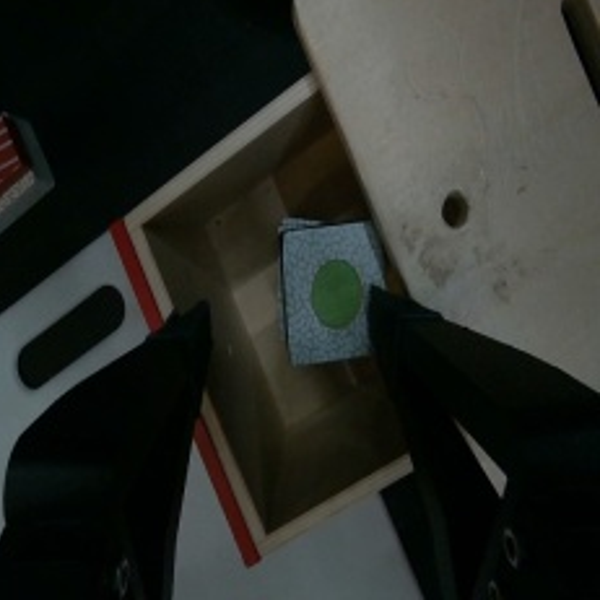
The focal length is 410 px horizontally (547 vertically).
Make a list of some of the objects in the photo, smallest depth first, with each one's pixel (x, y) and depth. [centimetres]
- patterned card: [328, 274]; 14.8 cm
- wooden box: [294, 448]; 21.5 cm

